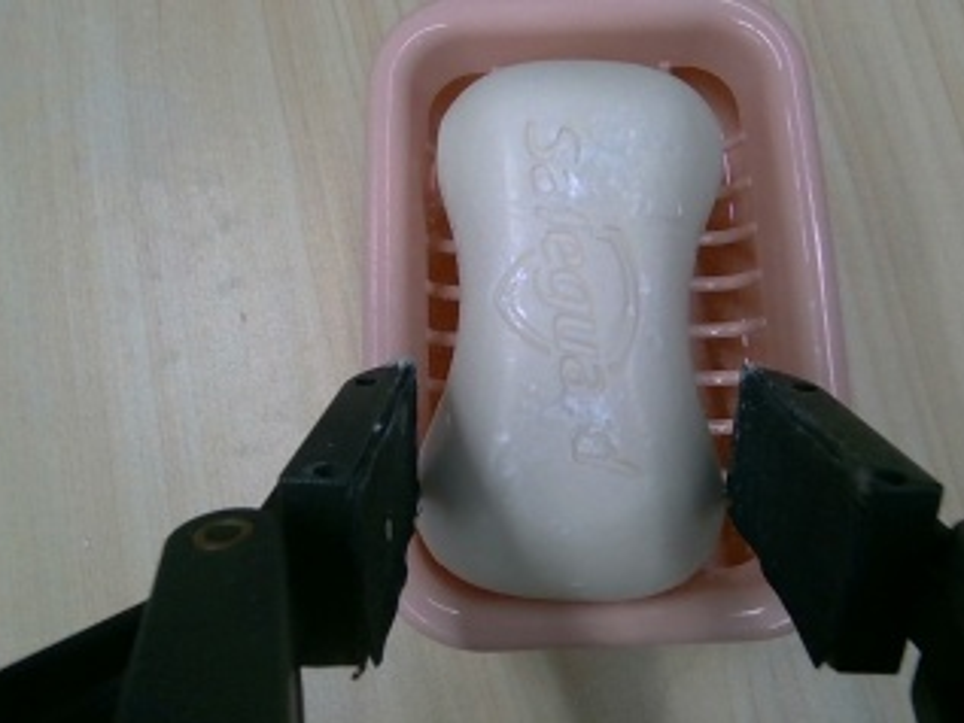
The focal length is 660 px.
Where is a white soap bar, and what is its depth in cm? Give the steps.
Position in the image: (570, 478)
Edge pixels: (571, 62), (571, 596)
Apparent size = 596 - 62 = 534 px
Real size ≈ 9.0 cm
Depth = focal length · real size / apparent size = 660 · 9.0 / 534 = 11.1 cm
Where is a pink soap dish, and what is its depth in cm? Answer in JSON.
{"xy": [719, 41], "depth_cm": 12.9}
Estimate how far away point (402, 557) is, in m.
0.083
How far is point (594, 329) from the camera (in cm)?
10.7
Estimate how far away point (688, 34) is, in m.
0.128
